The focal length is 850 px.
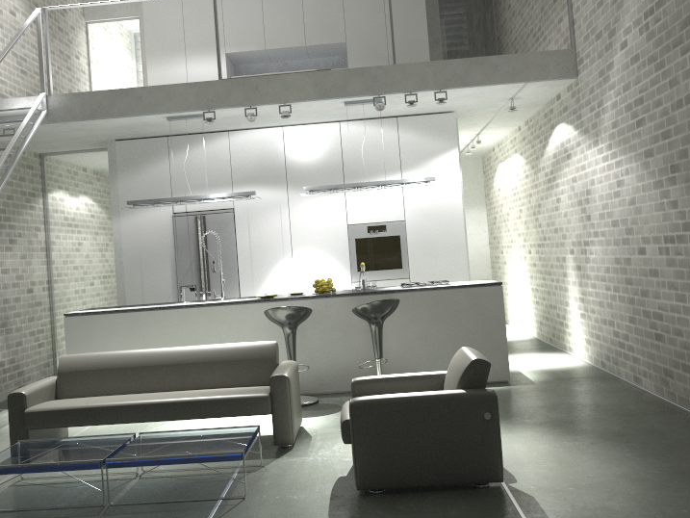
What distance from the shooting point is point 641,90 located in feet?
22.8

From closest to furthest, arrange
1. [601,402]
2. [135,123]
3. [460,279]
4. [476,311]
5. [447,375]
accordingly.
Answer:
[447,375], [601,402], [476,311], [135,123], [460,279]

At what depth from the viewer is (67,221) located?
1111 cm

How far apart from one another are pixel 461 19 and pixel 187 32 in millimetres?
4261

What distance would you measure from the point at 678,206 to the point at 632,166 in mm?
1049

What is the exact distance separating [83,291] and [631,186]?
23.1 feet

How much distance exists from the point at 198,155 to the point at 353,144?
1.91m

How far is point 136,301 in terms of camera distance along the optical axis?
34.3ft

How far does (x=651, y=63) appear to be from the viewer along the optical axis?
21.8 feet

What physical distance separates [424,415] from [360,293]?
369 centimetres

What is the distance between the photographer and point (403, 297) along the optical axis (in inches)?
334

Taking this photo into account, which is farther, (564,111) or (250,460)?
(564,111)

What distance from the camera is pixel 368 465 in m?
4.85

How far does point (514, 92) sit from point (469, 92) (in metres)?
0.57

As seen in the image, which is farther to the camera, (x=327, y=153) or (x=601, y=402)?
(x=327, y=153)

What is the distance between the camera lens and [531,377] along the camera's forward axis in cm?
865

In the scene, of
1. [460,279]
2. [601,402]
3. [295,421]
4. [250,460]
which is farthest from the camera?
[460,279]

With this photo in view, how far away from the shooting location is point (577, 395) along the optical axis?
7.53 meters

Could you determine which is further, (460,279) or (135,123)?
(460,279)

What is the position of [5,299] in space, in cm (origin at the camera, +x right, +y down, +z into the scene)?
(-393, 48, 974)

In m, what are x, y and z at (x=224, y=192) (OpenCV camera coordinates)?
(-1.48, -0.82, 10.41)

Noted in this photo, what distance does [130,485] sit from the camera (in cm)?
542

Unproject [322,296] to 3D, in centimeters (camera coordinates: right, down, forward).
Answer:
(-22, 37, 849)
